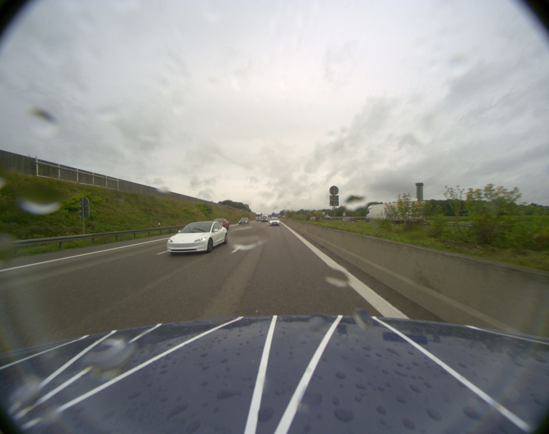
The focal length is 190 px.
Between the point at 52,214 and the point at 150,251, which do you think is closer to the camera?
the point at 150,251

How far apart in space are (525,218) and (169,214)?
38.9 metres

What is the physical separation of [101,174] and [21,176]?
10.5 meters

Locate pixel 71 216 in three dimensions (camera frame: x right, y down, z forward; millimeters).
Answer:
(-18414, -268, 17391)

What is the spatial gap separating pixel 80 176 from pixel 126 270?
92.3ft

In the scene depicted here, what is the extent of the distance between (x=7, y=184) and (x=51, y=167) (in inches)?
288

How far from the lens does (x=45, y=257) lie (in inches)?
380

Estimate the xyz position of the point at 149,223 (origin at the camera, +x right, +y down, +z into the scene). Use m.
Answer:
(-17.35, 0.56, 26.42)

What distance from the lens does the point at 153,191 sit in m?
39.8

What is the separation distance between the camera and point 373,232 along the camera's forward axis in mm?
8431

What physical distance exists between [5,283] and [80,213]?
53.8 ft

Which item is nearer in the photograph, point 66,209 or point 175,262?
point 175,262

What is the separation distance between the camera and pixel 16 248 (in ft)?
31.4

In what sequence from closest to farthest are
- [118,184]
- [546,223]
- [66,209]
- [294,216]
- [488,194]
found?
[546,223], [488,194], [66,209], [118,184], [294,216]

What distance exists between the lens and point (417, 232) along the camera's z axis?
20.5 ft

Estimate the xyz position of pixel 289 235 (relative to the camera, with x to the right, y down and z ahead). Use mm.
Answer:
(1180, 1421, 16712)

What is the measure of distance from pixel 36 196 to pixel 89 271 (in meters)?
18.4

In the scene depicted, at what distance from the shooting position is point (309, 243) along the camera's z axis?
11534 millimetres

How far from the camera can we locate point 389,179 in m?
32.8

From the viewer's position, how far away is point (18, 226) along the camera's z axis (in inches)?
510

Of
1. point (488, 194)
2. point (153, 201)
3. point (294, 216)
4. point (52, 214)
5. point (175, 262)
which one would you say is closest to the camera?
point (488, 194)

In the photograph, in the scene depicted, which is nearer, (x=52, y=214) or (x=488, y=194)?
(x=488, y=194)

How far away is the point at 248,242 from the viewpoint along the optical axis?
13.0m
